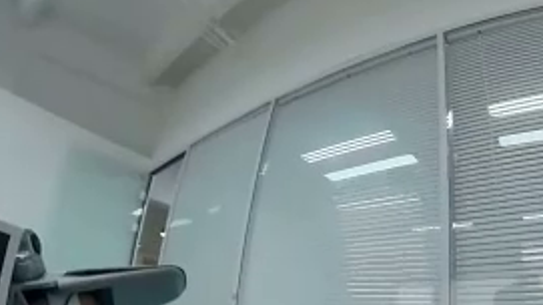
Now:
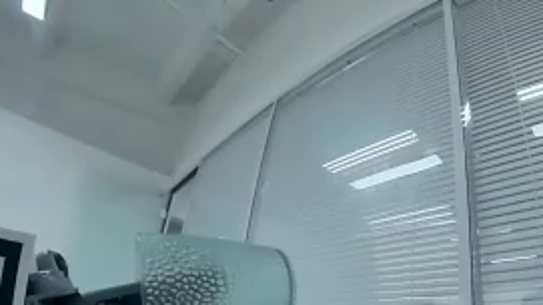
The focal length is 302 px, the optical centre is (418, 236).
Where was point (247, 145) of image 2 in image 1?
[244, 138]
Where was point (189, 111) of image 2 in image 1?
[170, 92]
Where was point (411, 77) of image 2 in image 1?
[407, 101]
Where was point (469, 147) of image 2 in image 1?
[453, 168]
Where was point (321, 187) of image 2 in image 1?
[325, 186]
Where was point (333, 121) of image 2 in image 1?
[335, 129]
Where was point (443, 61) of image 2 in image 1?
[435, 91]
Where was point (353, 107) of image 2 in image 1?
[354, 119]
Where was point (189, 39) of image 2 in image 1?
[181, 23]
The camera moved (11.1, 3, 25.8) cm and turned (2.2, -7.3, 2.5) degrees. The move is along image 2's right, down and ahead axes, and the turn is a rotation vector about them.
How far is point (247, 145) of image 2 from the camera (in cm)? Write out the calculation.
In image 1: (244, 138)
Lens distortion: too large to triangulate
Estimated depth ≈ 162.6 cm
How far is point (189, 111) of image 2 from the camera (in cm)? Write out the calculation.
In image 1: (170, 92)
Lens distortion: too large to triangulate
Estimated depth ≈ 295.1 cm
